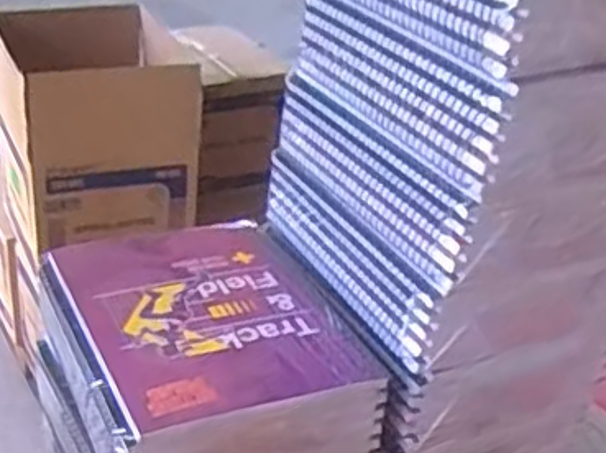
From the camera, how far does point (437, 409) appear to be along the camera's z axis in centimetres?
55.8

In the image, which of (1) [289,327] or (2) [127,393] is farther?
(1) [289,327]

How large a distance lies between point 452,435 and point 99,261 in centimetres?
25.3

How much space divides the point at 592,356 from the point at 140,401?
298 mm

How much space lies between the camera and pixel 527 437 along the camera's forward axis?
2.048 ft

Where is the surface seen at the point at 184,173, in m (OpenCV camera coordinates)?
(-0.247, -0.109, 1.948)

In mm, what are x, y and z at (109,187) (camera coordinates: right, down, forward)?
(-392, -78, 1877)

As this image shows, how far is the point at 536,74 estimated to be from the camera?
47.4 cm

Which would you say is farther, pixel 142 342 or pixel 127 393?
pixel 142 342

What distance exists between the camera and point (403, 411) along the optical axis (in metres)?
0.55

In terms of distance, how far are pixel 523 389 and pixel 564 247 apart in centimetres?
10.4

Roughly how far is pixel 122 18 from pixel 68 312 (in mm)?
1851

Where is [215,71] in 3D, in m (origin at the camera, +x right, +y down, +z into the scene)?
(-0.217, -0.377, 2.336)

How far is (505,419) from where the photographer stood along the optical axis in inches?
23.57

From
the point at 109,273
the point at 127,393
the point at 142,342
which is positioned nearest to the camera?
the point at 127,393

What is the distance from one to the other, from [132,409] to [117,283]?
13.2 cm

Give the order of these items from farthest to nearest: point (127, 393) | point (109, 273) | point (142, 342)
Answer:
point (109, 273) → point (142, 342) → point (127, 393)

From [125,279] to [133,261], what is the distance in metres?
0.03

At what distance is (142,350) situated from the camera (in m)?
0.53

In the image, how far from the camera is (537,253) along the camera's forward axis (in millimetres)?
538

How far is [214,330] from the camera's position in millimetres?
546

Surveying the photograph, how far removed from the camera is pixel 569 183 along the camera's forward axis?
0.52 meters
